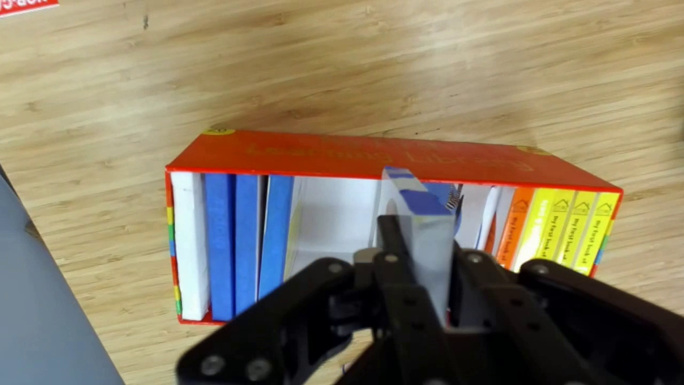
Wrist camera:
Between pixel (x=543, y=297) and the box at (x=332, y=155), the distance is 0.160 m.
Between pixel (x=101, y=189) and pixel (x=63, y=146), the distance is 0.041 m.
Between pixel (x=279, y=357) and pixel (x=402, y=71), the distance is 0.245 m.
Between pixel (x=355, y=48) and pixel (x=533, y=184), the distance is 0.151 m.
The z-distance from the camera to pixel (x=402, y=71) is 0.288 m.
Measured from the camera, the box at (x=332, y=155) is 0.250 m away.
